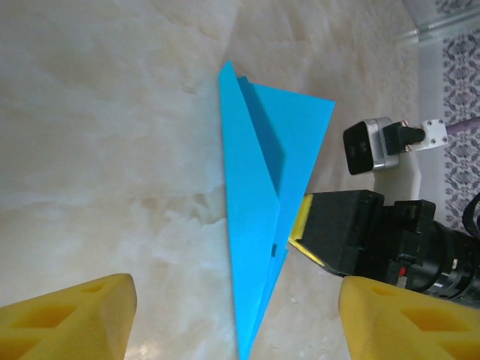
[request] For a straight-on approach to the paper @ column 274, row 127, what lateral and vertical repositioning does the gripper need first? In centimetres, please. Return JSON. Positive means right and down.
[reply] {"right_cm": 2.2, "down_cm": -2.3}
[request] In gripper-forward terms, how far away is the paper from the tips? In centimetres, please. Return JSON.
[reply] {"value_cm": 10.7}
